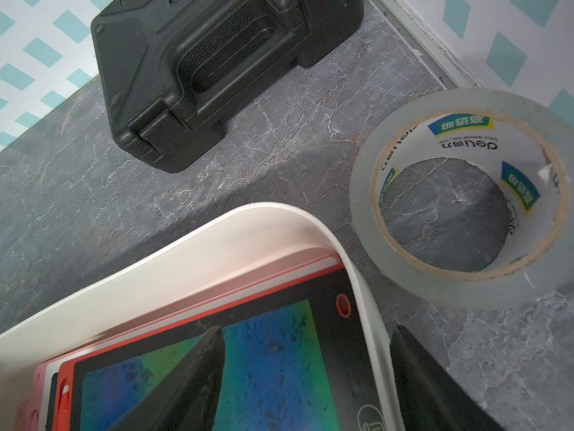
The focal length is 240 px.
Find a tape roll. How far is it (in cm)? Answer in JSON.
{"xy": [489, 128], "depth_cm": 12.7}
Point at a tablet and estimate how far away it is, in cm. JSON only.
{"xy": [297, 373], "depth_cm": 14.3}
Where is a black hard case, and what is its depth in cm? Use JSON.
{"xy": [188, 57], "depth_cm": 20.4}
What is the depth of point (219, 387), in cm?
9.2
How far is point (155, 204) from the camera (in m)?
0.25
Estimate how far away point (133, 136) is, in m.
0.19
